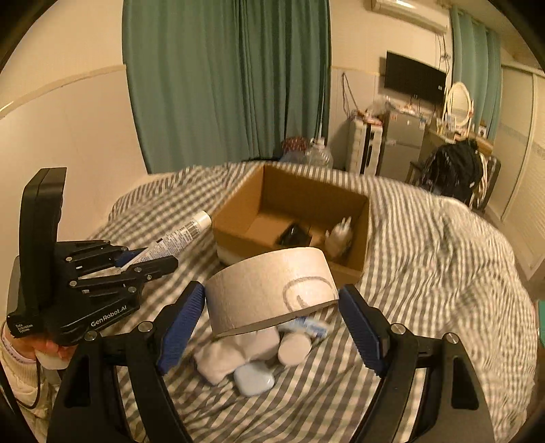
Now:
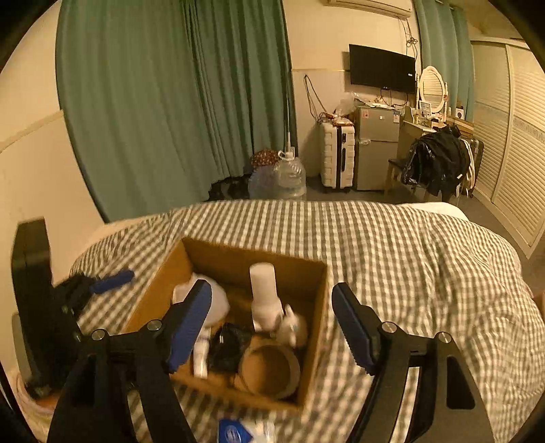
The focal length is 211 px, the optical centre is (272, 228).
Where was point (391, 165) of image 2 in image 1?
[411, 167]
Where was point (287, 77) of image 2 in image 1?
[325, 72]
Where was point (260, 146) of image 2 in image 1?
[292, 132]
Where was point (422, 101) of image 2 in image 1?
[448, 114]
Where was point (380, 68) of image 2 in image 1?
[413, 77]
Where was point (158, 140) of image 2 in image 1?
[203, 110]
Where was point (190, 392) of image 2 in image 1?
hidden
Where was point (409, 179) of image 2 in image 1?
[427, 179]
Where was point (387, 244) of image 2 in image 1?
[404, 208]
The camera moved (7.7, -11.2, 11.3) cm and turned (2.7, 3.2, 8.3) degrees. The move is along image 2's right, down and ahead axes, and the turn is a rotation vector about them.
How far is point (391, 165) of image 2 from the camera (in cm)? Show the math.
Same point in image 1: (411, 167)
Lens distortion: too large to triangulate
Depth ≈ 137.5 cm
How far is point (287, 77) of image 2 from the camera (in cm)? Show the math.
Same point in image 1: (325, 72)
Lens distortion: too large to triangulate
Depth ≈ 166.2 cm
